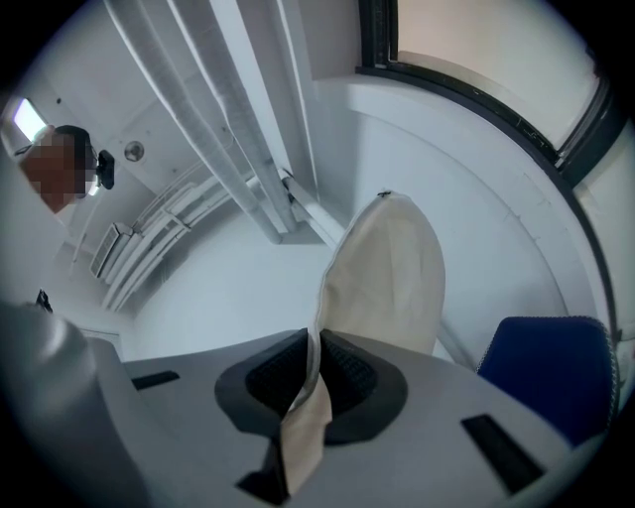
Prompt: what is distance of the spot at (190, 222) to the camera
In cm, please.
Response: 123.1 centimetres

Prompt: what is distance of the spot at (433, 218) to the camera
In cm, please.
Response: 43.5 centimetres

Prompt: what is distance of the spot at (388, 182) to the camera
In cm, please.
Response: 51.2 centimetres

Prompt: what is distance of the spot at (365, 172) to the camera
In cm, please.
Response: 57.8 centimetres

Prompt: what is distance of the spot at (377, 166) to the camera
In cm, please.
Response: 50.2 centimetres

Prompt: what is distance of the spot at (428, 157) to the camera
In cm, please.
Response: 31.6 centimetres

